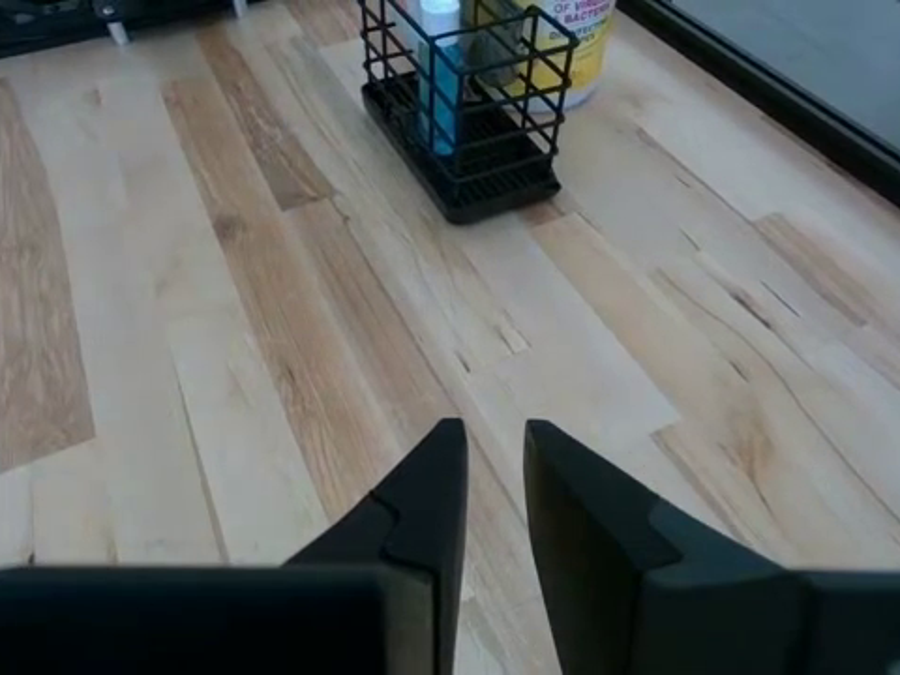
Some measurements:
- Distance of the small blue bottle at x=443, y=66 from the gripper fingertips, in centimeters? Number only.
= 30.7
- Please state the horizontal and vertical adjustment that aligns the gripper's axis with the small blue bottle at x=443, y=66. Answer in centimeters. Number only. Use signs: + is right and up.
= (-0.6, 8.1)
